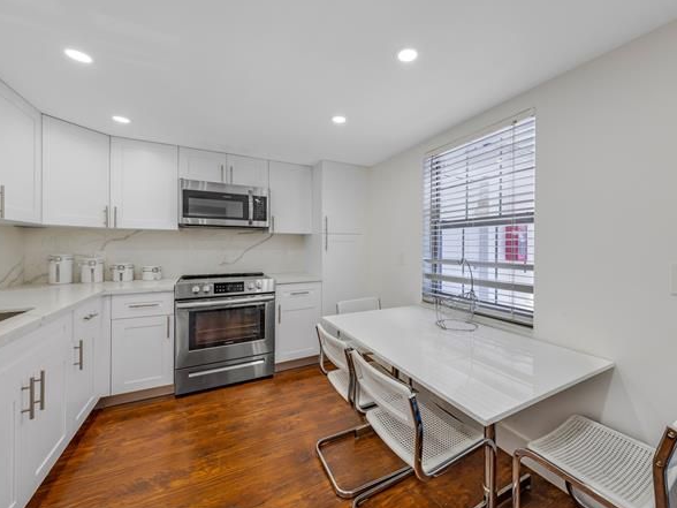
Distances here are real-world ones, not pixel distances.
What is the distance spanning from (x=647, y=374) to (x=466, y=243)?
1.27 meters

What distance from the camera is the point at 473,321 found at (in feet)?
6.75

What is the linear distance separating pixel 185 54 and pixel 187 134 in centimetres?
124

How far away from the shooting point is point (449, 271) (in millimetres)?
2426

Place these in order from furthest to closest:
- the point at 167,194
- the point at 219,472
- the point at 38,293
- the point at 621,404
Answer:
the point at 167,194
the point at 38,293
the point at 219,472
the point at 621,404

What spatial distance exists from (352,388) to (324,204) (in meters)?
2.14

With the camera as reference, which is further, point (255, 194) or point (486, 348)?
point (255, 194)

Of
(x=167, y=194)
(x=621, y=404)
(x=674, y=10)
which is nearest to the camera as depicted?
(x=674, y=10)

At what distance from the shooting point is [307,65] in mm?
1611

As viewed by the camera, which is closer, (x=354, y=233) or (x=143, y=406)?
(x=143, y=406)

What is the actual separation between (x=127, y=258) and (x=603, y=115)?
3896mm

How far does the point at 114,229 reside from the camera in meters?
3.16

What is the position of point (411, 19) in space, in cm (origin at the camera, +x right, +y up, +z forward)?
(32, 98, 122)

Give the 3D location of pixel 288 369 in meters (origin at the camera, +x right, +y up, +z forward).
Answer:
(-0.48, -1.19, 3.28)

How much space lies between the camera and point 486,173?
2.06 meters

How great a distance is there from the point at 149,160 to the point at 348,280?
221cm

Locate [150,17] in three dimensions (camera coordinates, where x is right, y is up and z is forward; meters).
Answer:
(-0.77, 0.99, 1.36)

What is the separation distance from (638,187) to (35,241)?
4.21 meters

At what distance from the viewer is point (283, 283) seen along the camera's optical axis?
3149mm

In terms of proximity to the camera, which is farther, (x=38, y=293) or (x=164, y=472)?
(x=38, y=293)

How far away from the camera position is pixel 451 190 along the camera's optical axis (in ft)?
7.79

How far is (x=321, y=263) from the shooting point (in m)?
3.32

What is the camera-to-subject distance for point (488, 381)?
122 centimetres
